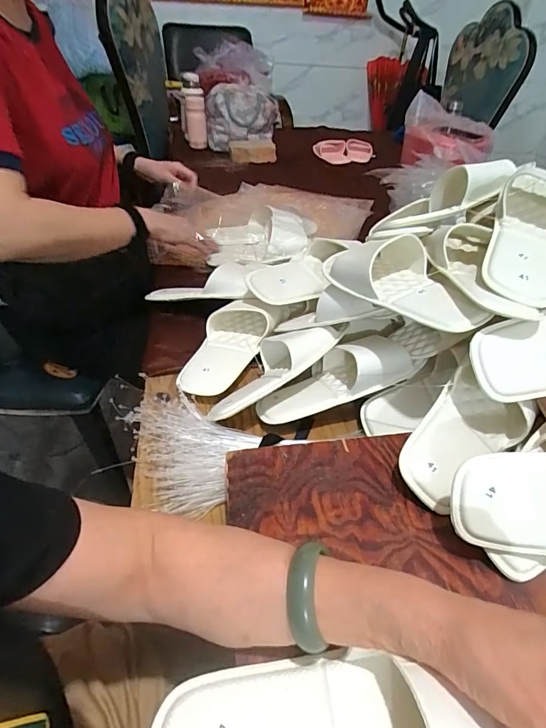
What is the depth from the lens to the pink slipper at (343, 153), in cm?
155.6
